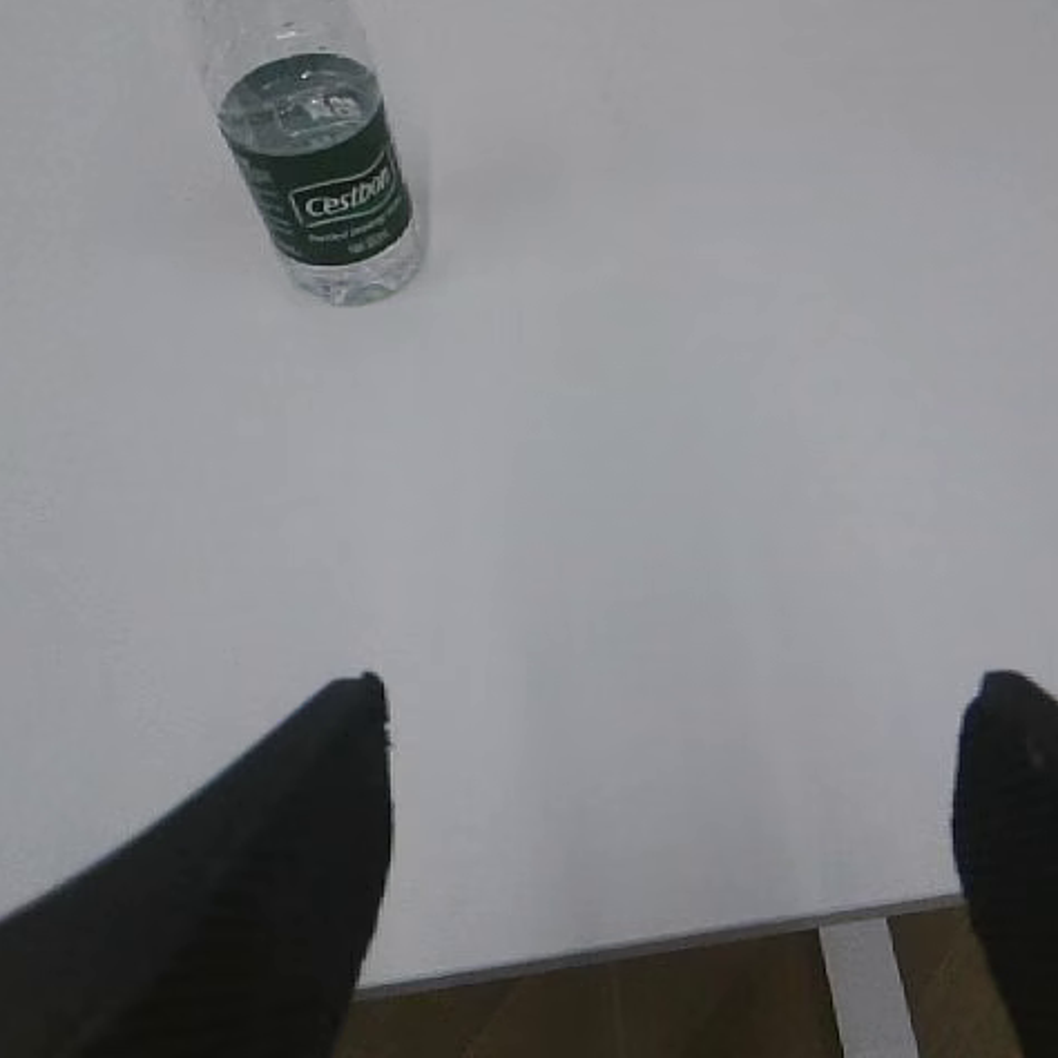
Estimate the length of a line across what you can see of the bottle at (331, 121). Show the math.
Actual size ~ 5.8 cm
Endpoints: (237, 165), (385, 96)
Size in the image = sqrt((385 - 237)**2 + (165 - 96)**2) = 163 px
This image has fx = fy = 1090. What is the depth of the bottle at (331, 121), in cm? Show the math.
Distance from the camera = focal length * actual size / size in the image = 1090 * 5.8 / 163 = 38.8 cm
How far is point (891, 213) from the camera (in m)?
0.48
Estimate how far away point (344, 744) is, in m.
0.10
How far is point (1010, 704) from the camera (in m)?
0.11
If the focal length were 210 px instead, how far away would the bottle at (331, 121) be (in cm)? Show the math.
Distance from the camera = focal length * actual size / size in the image = 210 * 5.8 / 163 = 7.5 cm
